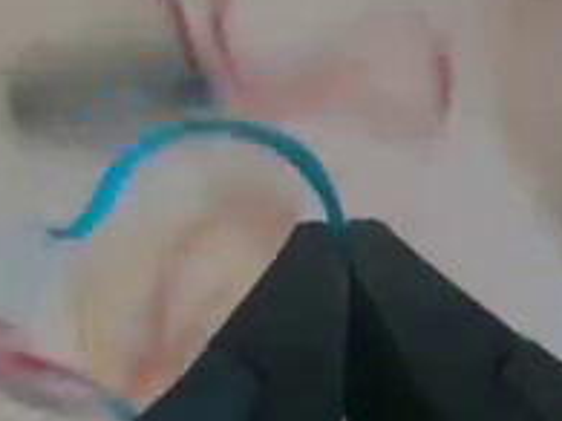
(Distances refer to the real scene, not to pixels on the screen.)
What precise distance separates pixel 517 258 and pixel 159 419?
0.906 feet

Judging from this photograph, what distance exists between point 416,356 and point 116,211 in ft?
0.670

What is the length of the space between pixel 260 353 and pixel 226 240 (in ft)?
0.691

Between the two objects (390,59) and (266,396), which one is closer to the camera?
(266,396)

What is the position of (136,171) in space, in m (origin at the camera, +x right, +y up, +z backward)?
(-0.043, 0.012, -0.273)

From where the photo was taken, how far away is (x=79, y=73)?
267 millimetres

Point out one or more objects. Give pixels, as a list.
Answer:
- grey-blue rubber band (122, 165)

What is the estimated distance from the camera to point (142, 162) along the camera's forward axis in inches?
10.79

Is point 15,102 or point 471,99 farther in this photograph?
point 471,99

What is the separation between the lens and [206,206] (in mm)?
282

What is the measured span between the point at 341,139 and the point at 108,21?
0.083m

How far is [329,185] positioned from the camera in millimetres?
299

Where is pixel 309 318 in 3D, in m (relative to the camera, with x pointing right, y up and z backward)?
(0.002, -0.009, -0.082)

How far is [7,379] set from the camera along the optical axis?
25.7 centimetres

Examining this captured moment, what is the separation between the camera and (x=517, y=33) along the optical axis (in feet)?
1.086

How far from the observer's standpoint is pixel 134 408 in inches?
10.68

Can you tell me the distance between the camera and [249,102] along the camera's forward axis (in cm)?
28.8

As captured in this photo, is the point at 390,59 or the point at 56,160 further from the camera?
the point at 390,59
